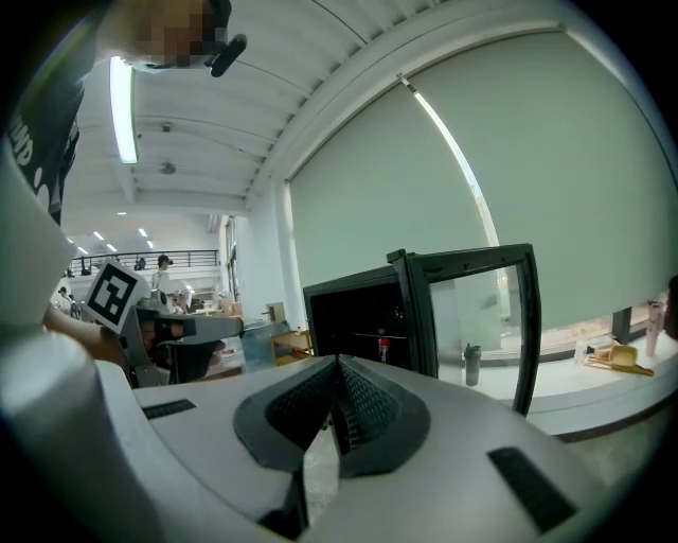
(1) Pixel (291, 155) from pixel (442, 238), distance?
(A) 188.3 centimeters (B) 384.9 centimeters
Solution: (A) 188.3 centimeters
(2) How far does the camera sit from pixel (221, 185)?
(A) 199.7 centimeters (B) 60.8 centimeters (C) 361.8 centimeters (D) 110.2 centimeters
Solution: (A) 199.7 centimeters
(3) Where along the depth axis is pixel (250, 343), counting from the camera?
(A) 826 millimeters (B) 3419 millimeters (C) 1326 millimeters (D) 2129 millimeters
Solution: (C) 1326 millimeters
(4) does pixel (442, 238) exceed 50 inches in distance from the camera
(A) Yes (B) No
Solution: (B) No
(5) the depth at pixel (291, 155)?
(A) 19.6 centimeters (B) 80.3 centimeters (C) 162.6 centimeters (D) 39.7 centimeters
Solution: (C) 162.6 centimeters
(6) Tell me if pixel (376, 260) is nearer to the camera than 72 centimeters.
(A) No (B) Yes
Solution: (A) No
